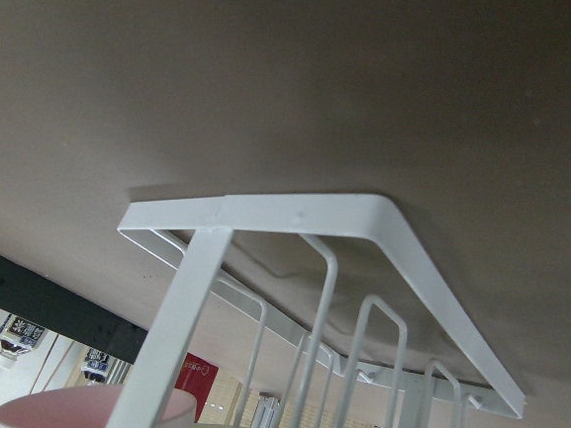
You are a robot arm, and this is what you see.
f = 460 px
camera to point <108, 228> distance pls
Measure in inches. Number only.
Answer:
10.3
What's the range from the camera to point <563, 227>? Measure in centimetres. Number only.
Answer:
11.9
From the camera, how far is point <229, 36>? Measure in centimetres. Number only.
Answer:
10.0
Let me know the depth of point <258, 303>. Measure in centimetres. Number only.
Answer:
27.9
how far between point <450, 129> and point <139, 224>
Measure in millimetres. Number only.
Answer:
136
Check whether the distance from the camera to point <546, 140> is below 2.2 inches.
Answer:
No.
